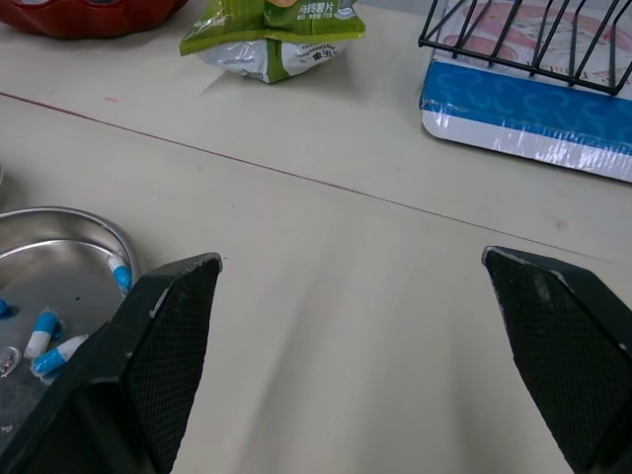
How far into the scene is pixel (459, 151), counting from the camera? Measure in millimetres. 293 mm.
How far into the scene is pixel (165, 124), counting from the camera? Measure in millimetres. 290 mm.
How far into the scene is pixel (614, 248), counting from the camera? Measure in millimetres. 232 mm.
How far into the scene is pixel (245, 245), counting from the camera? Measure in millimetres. 213 mm.
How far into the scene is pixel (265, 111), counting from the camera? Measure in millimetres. 312 mm.
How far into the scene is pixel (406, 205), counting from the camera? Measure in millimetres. 246 mm.
